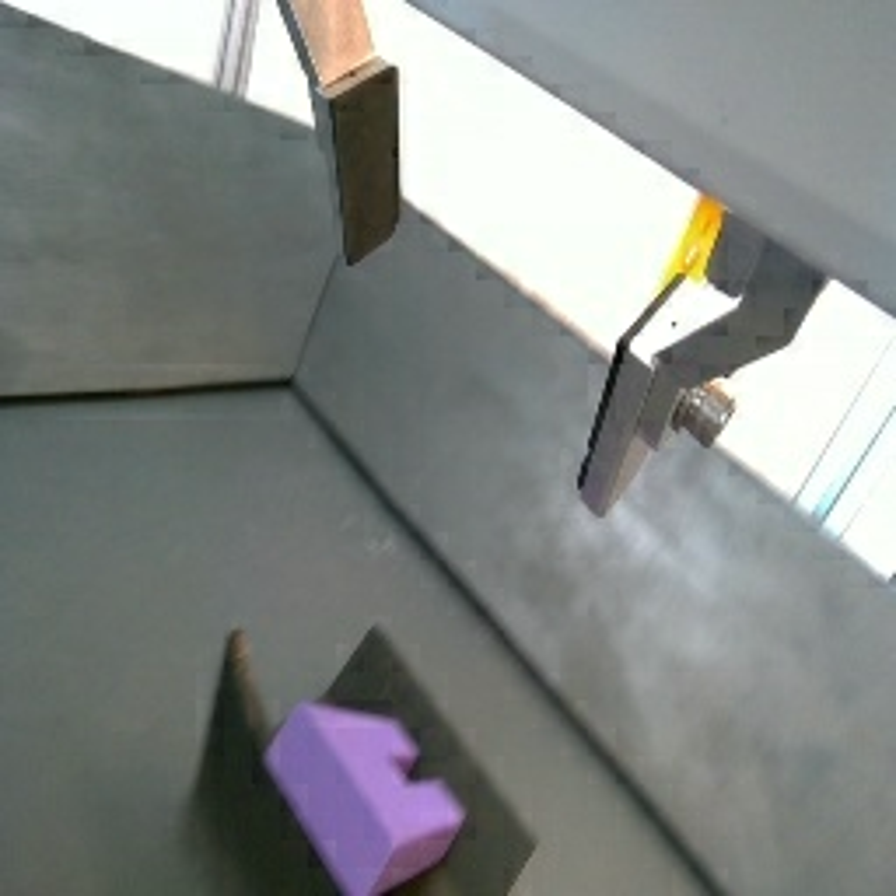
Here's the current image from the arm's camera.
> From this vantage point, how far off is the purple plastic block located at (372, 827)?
Around 7.1 inches
